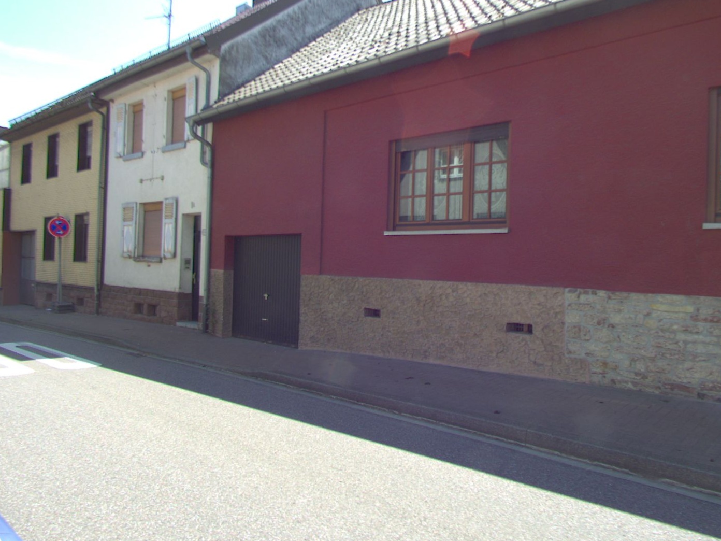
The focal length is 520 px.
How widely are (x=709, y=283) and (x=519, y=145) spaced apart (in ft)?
9.19

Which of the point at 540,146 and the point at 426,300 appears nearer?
the point at 540,146

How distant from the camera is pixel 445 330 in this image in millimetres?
7555

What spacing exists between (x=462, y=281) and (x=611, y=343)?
85.6 inches

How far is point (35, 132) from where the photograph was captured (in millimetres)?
18941

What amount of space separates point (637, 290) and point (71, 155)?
56.0 feet

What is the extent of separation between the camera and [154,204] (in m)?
13.7

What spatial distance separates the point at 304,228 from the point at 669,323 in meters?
6.15

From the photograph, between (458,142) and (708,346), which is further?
(458,142)

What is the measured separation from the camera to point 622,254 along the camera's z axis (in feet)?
19.5

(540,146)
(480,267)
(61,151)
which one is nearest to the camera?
(540,146)

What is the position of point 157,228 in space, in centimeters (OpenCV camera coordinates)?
(-523, -105, 1368)

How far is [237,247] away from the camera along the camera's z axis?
1136 centimetres

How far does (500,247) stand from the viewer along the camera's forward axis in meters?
6.99

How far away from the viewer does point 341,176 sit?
9017mm

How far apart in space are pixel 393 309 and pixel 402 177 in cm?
212

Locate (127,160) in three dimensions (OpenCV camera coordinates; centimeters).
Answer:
(-634, -292, 1441)

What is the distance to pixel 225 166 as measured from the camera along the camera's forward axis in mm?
11307

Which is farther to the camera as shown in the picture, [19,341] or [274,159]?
[19,341]

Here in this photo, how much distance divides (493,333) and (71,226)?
14.8 m

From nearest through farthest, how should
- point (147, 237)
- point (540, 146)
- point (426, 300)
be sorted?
point (540, 146)
point (426, 300)
point (147, 237)

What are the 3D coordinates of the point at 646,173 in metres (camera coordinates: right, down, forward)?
(3.30, -1.08, 5.75)

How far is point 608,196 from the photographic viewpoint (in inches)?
237
